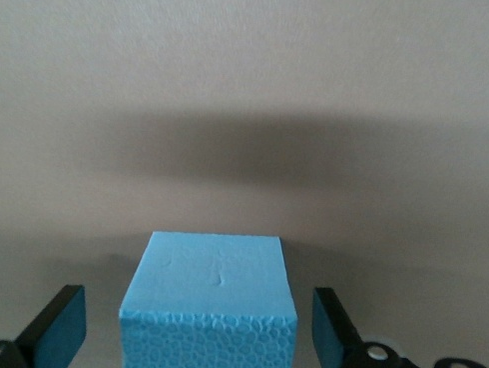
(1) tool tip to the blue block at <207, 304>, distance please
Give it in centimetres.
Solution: 3.7 centimetres
